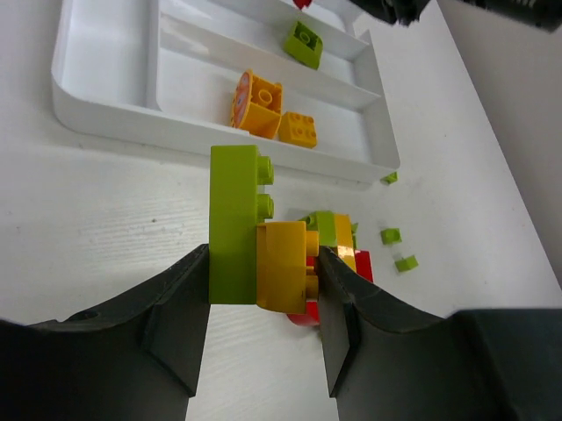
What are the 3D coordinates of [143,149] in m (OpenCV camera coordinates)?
(-0.109, -0.052, 0.268)

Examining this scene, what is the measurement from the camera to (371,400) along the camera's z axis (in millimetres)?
70

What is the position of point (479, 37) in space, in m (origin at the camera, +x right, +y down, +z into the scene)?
(0.395, -0.358, 0.681)

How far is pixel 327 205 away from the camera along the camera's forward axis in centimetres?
35.2

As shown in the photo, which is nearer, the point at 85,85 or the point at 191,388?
the point at 191,388

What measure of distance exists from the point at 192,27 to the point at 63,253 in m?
0.208

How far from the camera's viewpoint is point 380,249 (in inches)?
14.70

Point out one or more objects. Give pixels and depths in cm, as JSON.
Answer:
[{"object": "tray", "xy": [105, 61], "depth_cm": 27.1}]

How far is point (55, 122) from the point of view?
24.0 cm

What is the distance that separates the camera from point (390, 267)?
0.373 metres

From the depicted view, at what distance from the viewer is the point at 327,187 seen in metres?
0.361

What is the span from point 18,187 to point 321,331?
21.1 centimetres

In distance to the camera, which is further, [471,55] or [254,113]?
[471,55]

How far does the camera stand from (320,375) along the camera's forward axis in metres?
0.287

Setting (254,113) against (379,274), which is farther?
(379,274)

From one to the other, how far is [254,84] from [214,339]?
209 mm

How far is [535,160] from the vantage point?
620 millimetres
